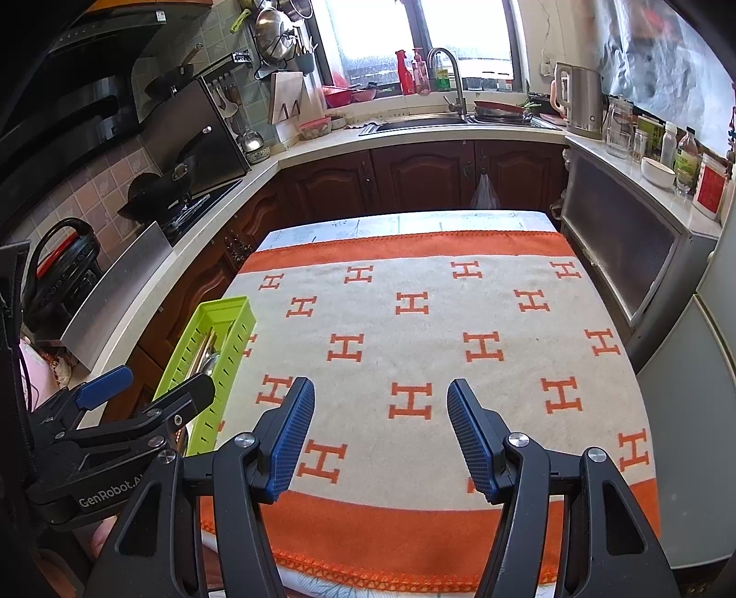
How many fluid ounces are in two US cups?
16 fluid ounces
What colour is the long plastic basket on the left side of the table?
Lime green
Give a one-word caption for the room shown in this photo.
Kitchen
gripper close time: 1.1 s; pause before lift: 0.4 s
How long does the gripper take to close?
The gripper takes 1.1 s to close.
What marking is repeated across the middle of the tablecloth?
The letter H is repeated across it.
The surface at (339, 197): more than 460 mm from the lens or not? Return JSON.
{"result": true}
